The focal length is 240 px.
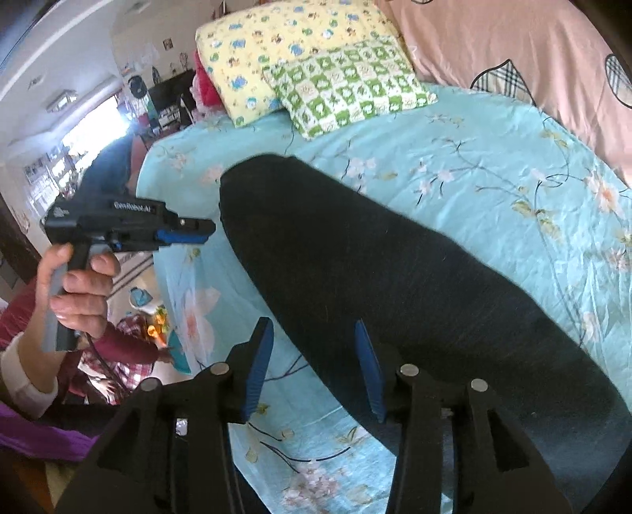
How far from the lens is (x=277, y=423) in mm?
144

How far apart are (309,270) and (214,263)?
12.2 centimetres

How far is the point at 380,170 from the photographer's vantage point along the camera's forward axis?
1.017ft

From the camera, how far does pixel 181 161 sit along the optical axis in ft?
1.461

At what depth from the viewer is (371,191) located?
28.3cm

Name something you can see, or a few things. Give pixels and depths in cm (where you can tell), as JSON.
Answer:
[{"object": "yellow floral pillow", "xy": [277, 51]}, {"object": "pants", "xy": [375, 269], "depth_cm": 18.7}]

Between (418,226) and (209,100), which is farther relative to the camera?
(209,100)

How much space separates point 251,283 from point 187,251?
0.419 ft

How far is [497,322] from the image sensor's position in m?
0.133

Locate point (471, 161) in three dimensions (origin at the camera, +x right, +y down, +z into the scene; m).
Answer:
(0.232, -0.145, 0.279)

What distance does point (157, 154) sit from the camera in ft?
1.479

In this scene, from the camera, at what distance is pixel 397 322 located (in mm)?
157

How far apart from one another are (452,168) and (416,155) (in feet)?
0.203

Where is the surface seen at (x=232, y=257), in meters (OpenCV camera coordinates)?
(-0.090, -0.003, 0.258)

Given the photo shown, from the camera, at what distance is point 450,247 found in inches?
7.18

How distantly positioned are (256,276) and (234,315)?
4.2 centimetres

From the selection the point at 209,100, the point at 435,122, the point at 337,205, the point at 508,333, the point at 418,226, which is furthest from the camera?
the point at 209,100

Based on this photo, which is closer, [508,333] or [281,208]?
[508,333]
